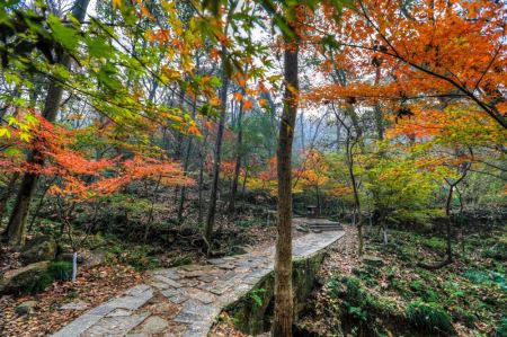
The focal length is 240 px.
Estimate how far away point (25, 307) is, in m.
3.613
